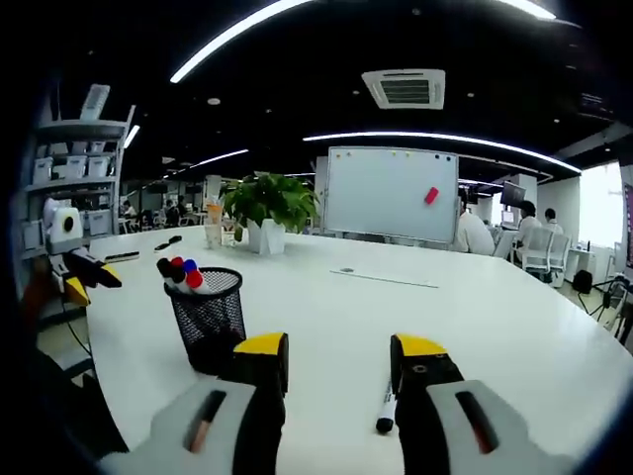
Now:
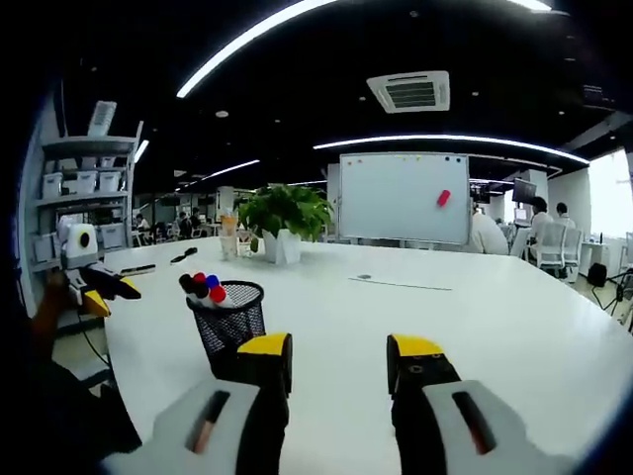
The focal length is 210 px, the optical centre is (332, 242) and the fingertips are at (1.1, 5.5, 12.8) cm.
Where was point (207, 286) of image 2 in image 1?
[183, 271]
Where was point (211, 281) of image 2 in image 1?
[188, 265]
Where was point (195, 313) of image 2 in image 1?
[172, 299]
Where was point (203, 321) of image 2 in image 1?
[180, 307]
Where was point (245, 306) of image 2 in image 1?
[222, 293]
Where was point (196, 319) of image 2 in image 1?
[173, 305]
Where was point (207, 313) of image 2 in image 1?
[183, 299]
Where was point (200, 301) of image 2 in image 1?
[176, 286]
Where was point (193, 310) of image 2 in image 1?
[170, 296]
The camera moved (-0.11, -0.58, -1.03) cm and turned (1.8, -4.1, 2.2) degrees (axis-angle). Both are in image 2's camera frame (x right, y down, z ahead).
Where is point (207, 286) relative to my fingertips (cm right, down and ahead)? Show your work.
In image 1: (183, 271)
Lens distortion: too large to triangulate
Depth ≈ 15.8 cm
Right of the camera ≈ -11.1 cm
Down from the camera ≈ 4.0 cm
Offset = (right, down, depth) - fingertips = (-11.1, 4.0, 15.8) - (1.1, 5.5, 12.8) = (-12.2, -1.5, 3.0) cm
Would the fingertips close on that exact spot? no
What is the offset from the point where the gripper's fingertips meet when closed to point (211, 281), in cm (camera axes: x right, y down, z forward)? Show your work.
In image 1: (188, 265)
Lens distortion: too large to triangulate
Depth ≈ 16.5 cm
Right of the camera ≈ -11.0 cm
Down from the camera ≈ 3.6 cm
Offset = (right, down, depth) - fingertips = (-11.0, 3.6, 16.5) - (1.1, 5.5, 12.8) = (-12.1, -1.9, 3.7) cm
Would the fingertips close on that exact spot? no
